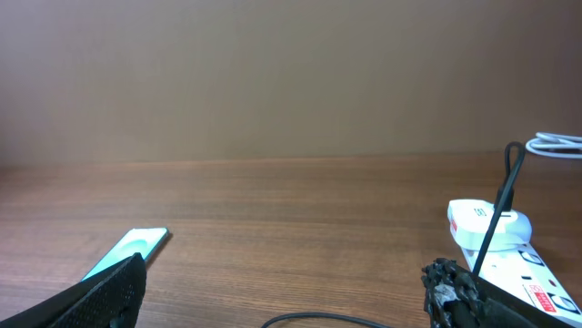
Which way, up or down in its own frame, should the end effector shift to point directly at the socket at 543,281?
down
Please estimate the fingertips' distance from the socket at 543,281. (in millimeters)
~299 millimeters
